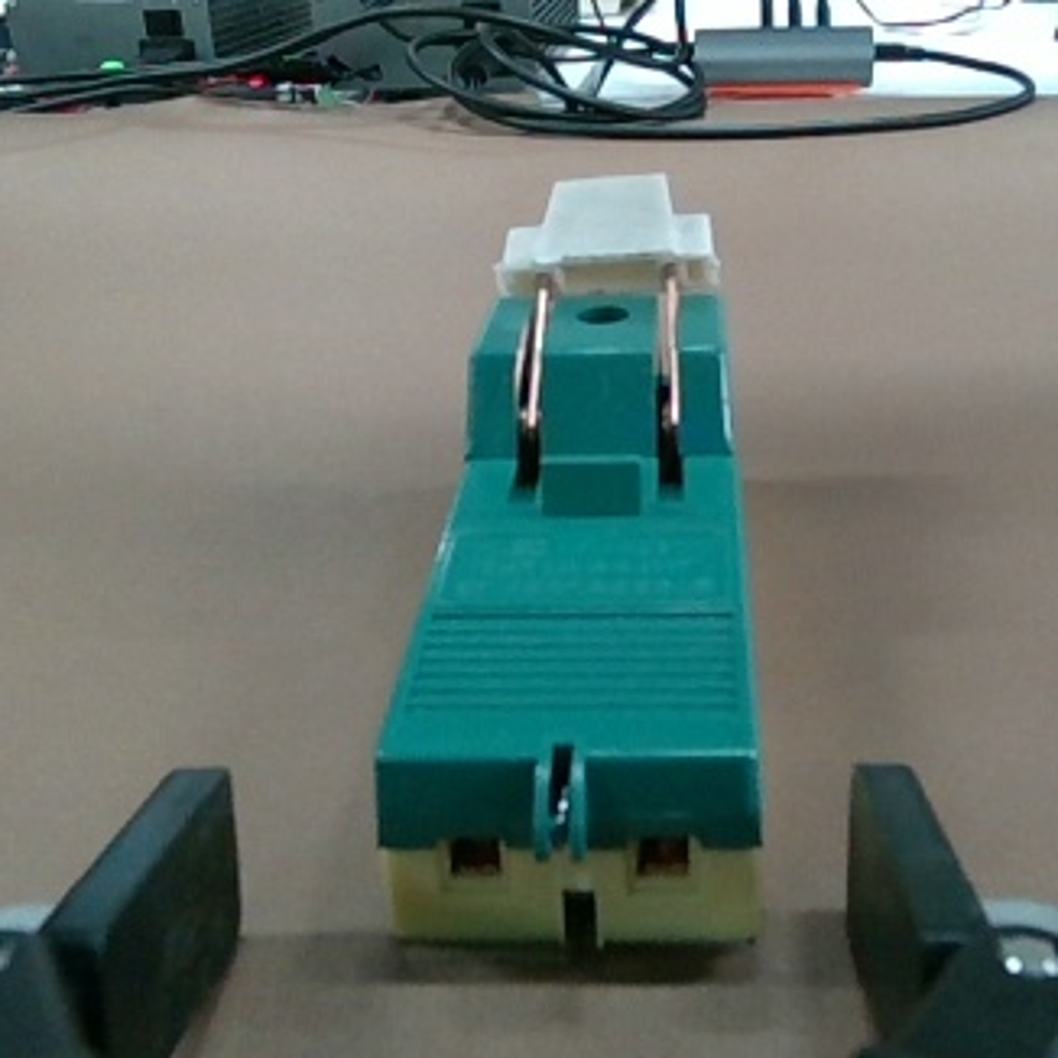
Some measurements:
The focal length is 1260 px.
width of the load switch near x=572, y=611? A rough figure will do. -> 4 centimeters
